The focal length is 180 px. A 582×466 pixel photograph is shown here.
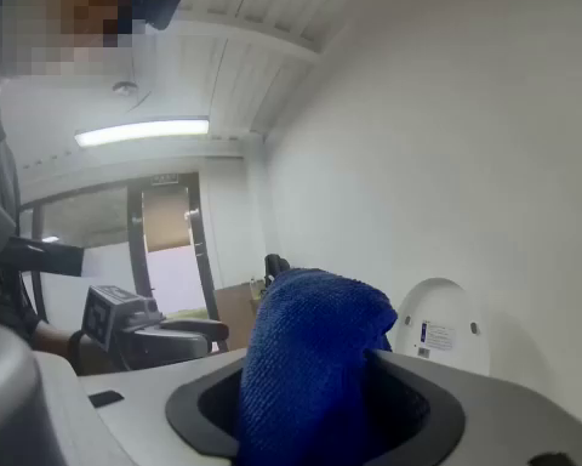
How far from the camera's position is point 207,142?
241.8 cm

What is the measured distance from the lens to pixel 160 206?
220.2 cm

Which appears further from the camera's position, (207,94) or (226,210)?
(226,210)

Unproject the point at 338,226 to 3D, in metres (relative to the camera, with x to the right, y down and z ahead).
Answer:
(0.318, -0.047, 1.193)

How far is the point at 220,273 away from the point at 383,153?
2143 mm

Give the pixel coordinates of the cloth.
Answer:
[302,390]

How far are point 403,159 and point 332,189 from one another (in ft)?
1.794

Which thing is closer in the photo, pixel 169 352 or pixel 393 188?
pixel 169 352

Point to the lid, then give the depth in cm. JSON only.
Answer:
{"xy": [441, 322], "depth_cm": 50.3}

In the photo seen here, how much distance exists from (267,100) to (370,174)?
64.36 inches

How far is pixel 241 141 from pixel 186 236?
5.013ft

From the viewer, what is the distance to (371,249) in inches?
36.93

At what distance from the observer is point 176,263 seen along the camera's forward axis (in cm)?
216.3

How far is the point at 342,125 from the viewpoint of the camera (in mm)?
1092

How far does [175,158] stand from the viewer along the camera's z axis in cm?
227.9

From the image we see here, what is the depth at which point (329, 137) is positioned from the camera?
122.4cm

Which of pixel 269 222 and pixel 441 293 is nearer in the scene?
pixel 441 293

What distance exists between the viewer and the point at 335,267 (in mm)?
1237

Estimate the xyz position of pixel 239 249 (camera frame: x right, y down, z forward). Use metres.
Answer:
(-0.665, 0.204, 2.342)
